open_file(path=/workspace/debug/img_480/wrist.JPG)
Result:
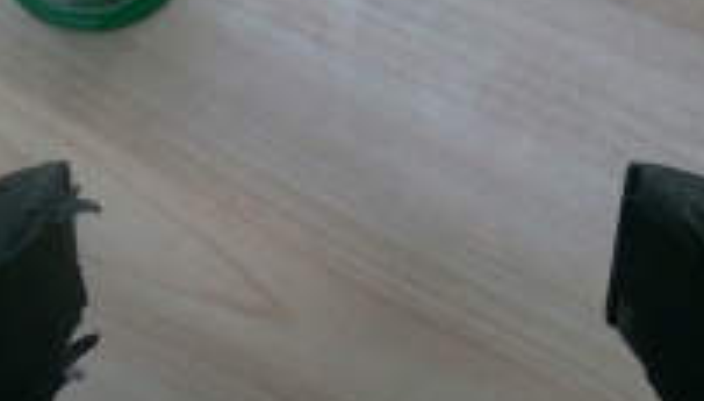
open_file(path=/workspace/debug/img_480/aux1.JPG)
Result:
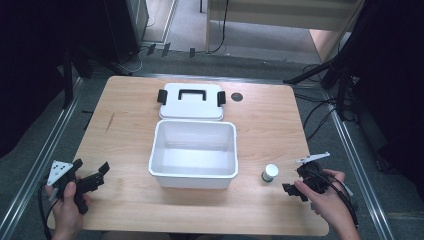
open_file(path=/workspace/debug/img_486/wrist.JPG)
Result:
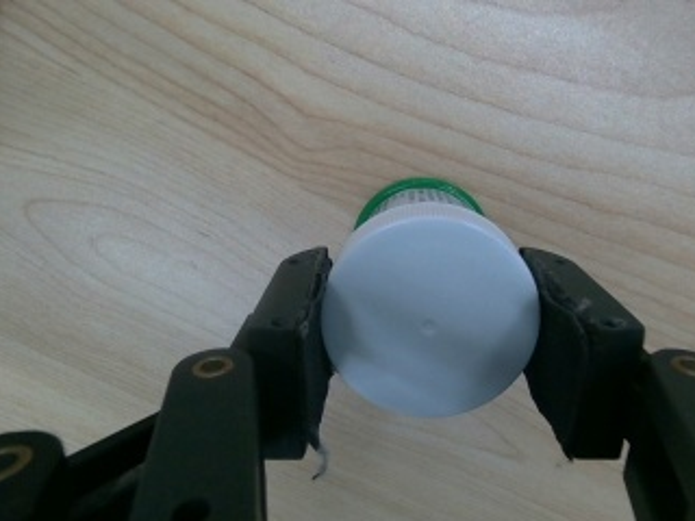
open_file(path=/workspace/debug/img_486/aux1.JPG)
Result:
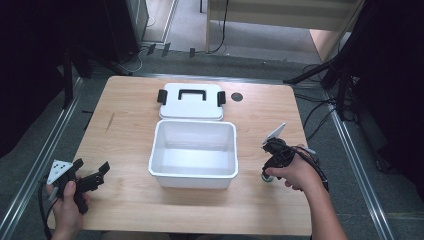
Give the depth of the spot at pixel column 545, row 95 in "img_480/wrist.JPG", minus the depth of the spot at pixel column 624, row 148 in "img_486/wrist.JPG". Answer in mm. 28
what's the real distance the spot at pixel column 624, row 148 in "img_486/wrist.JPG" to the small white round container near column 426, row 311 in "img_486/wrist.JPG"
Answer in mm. 87
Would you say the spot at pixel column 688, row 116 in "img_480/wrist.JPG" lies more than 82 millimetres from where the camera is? Yes
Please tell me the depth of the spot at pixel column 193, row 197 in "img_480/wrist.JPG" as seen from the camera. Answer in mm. 141
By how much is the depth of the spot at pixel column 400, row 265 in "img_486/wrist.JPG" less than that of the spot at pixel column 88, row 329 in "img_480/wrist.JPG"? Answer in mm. 67
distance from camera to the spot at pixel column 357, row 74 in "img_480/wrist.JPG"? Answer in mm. 145
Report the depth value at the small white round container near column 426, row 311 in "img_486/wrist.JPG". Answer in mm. 73
